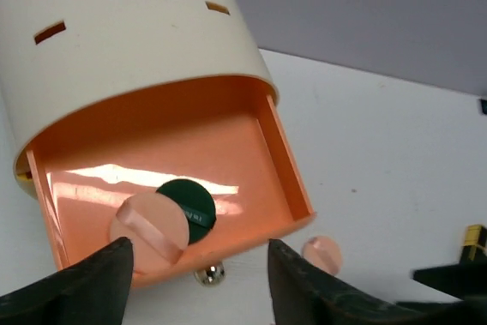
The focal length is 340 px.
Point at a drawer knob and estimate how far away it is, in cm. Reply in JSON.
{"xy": [210, 274], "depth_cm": 23.2}
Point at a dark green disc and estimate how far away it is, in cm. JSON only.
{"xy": [188, 209], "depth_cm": 25.8}
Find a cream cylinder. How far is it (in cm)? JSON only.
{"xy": [115, 59], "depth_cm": 19.9}
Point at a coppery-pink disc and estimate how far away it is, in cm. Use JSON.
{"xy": [147, 235], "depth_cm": 24.1}
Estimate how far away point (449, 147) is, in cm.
57.5
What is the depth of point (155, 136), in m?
0.27
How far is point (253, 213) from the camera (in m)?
0.28
